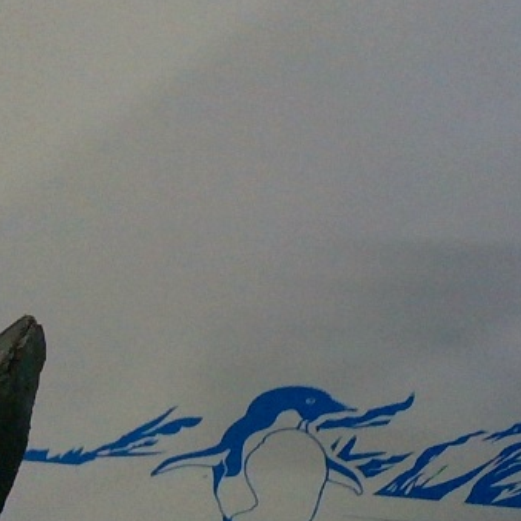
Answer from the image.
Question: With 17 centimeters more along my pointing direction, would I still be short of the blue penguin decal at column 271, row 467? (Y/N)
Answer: N

